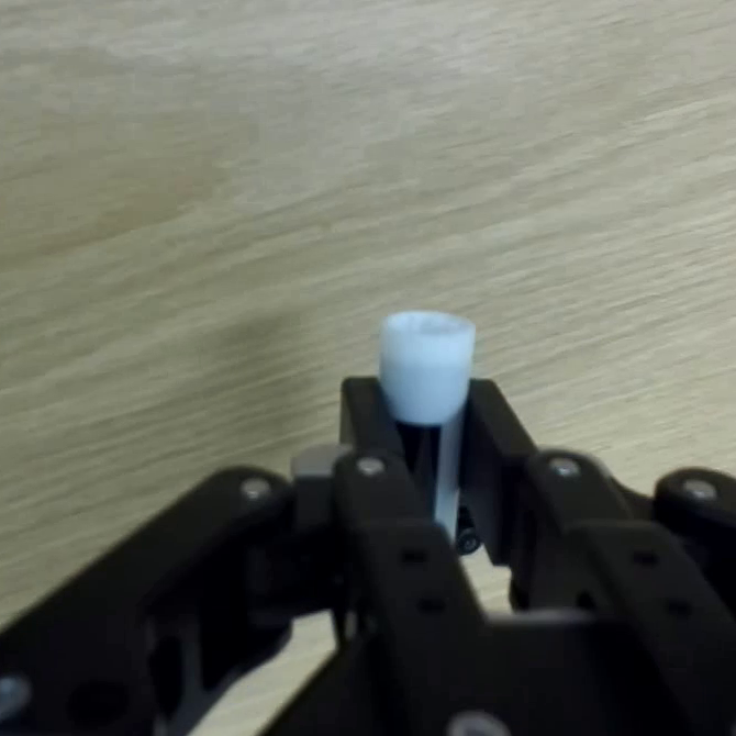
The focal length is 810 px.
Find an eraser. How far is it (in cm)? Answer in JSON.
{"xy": [427, 338], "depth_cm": 15.4}
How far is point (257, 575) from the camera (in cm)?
11.7
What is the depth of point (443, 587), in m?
0.092
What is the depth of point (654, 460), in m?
0.265
